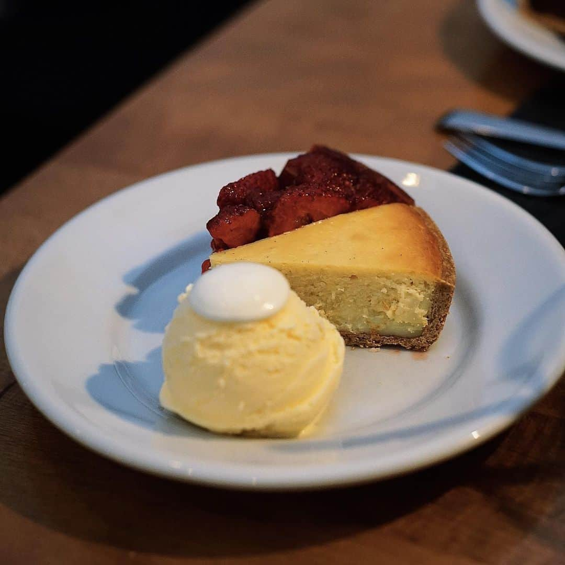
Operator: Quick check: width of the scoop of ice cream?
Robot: 62 mm
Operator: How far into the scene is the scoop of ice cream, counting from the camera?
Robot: 350 mm
